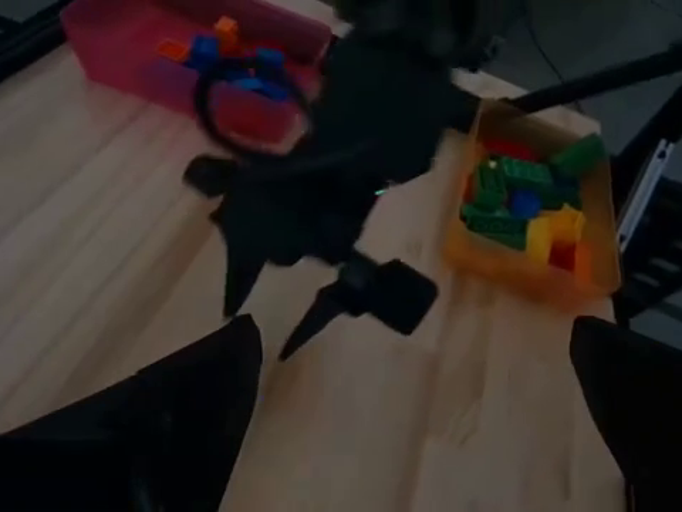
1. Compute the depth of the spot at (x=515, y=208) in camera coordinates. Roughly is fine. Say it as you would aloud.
fifty-one centimetres
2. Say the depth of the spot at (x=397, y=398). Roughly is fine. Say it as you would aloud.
forty centimetres
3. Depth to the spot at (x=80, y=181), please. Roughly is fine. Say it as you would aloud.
forty-six centimetres
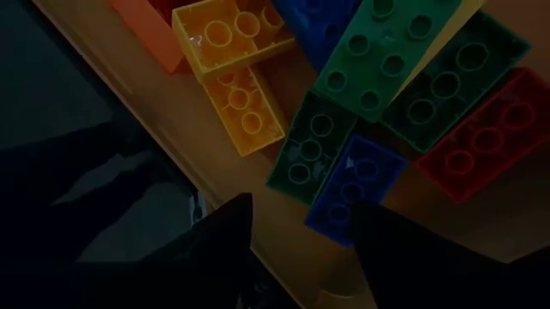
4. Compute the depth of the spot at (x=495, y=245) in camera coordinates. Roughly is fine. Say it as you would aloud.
twelve centimetres
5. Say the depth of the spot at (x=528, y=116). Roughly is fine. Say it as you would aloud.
thirteen centimetres
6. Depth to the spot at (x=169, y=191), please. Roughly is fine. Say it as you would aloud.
twenty-two centimetres
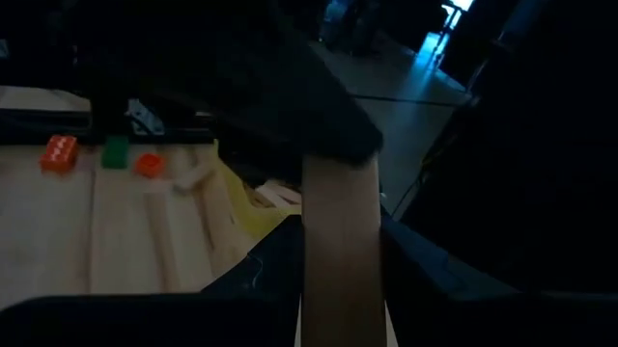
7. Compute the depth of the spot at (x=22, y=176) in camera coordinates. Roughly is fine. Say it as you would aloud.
forty-four centimetres
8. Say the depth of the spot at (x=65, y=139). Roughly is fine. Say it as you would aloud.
forty-nine centimetres
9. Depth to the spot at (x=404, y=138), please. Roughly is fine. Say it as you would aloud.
two hundred eighty-nine centimetres
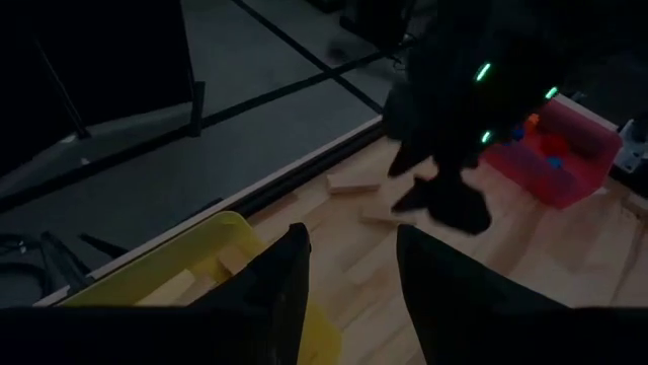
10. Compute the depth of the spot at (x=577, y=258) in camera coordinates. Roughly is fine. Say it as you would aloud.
forty-seven centimetres
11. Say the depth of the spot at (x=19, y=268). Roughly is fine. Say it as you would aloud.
one hundred nine centimetres
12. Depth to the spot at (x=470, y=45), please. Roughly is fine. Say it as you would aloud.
twenty-two centimetres
